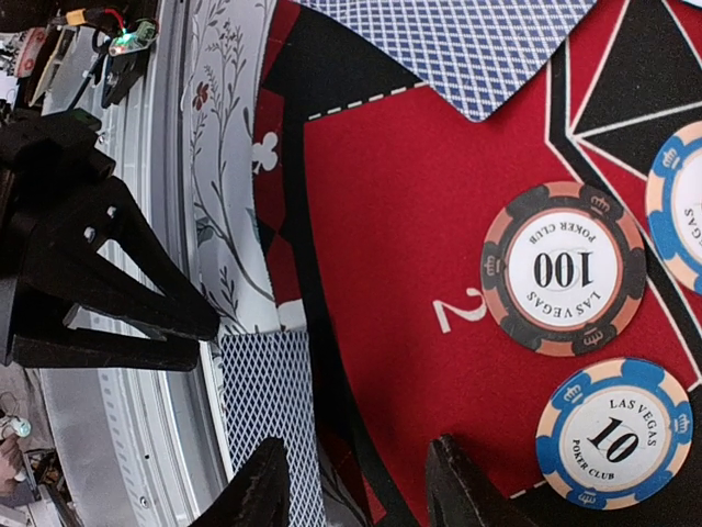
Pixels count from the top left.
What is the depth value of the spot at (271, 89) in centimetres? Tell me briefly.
Depth: 12.9 cm.
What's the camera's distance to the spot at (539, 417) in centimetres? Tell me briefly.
Roughly 7.8 cm.
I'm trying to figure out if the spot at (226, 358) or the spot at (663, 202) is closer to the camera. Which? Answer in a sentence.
The spot at (663, 202) is the nearer one.
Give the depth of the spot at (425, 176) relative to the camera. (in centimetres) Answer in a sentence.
It's about 9.6 cm away.
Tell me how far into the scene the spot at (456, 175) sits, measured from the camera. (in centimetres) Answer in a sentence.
Its depth is about 9.1 cm.
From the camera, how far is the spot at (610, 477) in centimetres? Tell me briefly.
Somewhere near 6.5 cm.
